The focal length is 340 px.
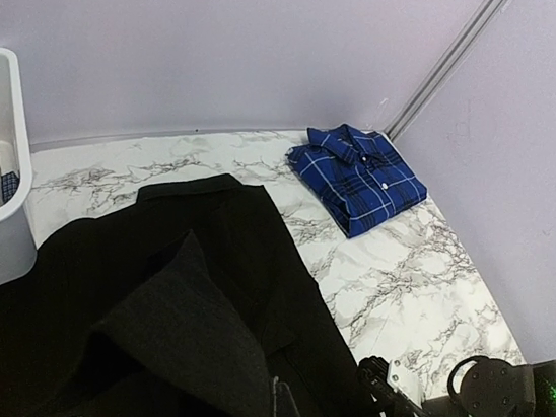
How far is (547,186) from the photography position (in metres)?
0.57

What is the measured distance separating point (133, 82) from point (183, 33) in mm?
104

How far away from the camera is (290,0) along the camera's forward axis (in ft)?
1.47

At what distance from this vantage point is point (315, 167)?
1.926 feet

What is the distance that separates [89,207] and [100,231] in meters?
0.05

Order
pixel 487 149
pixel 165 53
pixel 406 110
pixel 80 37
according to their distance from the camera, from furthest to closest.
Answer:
pixel 406 110 > pixel 487 149 > pixel 165 53 > pixel 80 37

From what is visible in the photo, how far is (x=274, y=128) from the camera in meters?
0.70

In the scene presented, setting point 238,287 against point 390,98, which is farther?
point 390,98

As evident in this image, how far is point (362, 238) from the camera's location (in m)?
0.59

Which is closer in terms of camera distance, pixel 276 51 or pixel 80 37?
pixel 80 37

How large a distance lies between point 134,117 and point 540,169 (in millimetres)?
798

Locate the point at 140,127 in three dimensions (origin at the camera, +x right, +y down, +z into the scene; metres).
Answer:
(-0.231, -0.138, 0.535)

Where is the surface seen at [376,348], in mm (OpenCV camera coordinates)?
(148, 207, 466)

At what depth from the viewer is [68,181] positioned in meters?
0.43

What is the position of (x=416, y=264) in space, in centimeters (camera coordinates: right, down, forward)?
(26.4, 10.4, 60.9)

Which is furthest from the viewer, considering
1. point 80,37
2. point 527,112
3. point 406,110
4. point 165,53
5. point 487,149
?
point 406,110

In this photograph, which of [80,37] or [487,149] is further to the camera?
[487,149]

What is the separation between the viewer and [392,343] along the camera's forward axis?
1.582 feet

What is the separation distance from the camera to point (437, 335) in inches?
20.72

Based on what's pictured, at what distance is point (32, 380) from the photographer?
26.6cm

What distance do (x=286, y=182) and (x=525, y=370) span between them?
46.7 cm

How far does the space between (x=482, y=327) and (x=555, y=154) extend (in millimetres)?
388

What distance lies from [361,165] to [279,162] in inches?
6.48
